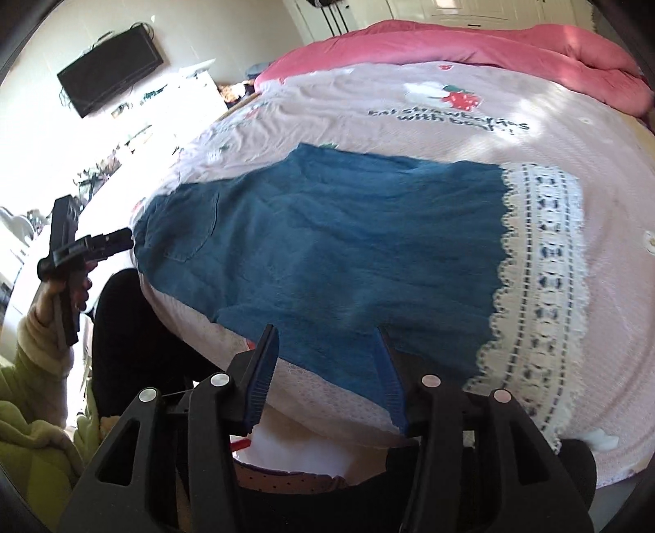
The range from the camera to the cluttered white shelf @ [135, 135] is 1.107 meters.
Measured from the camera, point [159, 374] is 0.318 meters away.
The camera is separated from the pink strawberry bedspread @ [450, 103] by 0.305 meters.
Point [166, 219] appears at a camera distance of 0.290 meters.
